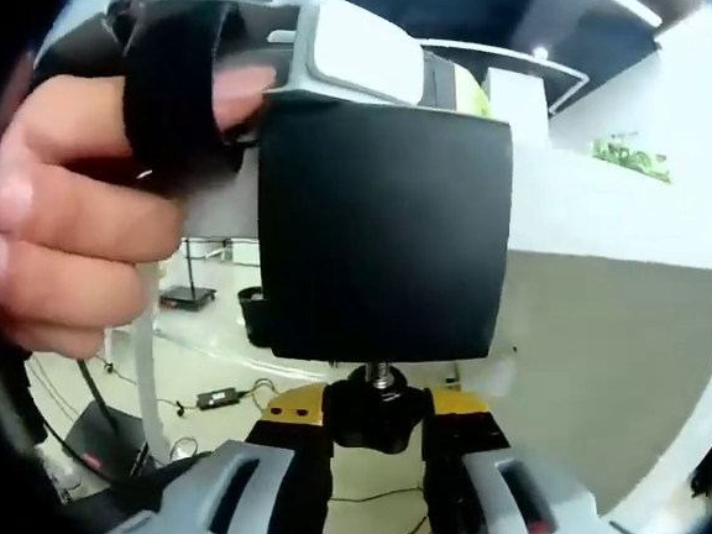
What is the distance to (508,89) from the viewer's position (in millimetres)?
2164

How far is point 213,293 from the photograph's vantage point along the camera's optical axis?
6.275 feet

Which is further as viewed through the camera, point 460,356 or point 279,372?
point 279,372

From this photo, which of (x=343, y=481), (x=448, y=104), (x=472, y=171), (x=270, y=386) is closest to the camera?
(x=472, y=171)

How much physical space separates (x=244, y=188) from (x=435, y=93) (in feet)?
0.194

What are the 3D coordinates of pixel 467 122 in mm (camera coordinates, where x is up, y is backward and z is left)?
(27, -40, -20)

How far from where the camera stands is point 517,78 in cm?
209.4

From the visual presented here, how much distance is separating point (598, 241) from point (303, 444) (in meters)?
0.095

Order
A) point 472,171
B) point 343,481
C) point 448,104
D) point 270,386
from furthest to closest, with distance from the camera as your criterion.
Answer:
point 270,386
point 343,481
point 448,104
point 472,171

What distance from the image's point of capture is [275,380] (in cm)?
104.0

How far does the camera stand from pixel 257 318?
1269 millimetres

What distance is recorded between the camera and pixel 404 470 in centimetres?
60.7

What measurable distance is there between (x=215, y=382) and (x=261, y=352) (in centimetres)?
32.0

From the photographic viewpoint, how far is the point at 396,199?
4.5 cm

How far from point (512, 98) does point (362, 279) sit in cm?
341.7

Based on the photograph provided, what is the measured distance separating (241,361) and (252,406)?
13.40 inches

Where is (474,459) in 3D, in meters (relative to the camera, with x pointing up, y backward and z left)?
(-0.051, -0.050, -0.029)

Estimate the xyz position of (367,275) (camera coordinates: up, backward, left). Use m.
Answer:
(-0.001, -0.048, -0.002)

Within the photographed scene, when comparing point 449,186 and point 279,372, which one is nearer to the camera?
point 449,186

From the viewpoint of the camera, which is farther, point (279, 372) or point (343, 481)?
point (279, 372)

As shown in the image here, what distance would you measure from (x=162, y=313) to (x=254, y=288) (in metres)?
0.890

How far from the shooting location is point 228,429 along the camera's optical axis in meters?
0.713

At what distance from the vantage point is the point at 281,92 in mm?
39
